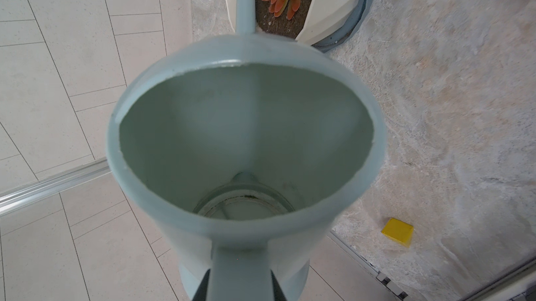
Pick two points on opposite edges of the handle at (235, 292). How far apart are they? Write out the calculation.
Physical span ≈ 1.6 cm
Edge pixels: (206, 292), (273, 292)
Apparent span = 273 - 206 = 67 px
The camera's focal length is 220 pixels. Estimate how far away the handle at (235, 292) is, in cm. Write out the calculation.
Distance = focal length · physical span / apparent span = 220 · 1.6 / 67 = 5.3 cm
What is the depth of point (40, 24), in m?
0.441
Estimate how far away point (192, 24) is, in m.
0.578
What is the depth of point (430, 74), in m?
0.255
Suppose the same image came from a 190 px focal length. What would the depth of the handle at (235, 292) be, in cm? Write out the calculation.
Distance = focal length · physical span / apparent span = 190 · 1.6 / 67 = 4.5 cm
